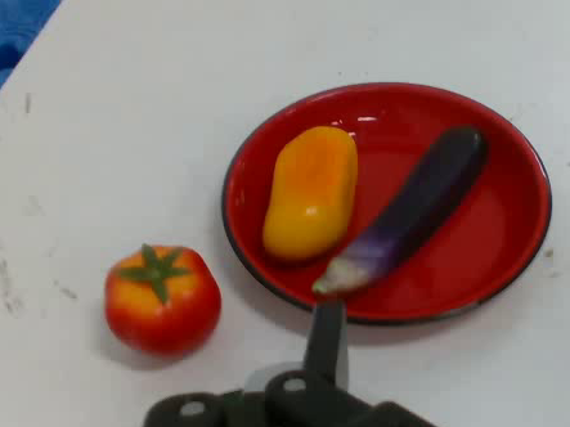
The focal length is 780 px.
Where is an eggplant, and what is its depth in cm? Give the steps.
Location: (449, 167)
Edges: (388, 204), (428, 238)
Apparent size = √((428 − 388)² + (238 − 204)²) = 52 px
True size ≈ 3.8 cm
Distance from the camera = focal length × true size ÷ apparent size = 780 × 3.8 ÷ 52 = 57.0 cm
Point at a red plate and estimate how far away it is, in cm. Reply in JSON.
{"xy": [489, 239], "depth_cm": 57.4}
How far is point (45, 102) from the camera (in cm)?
67.1
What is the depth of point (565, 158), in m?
0.634
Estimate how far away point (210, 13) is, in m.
0.765
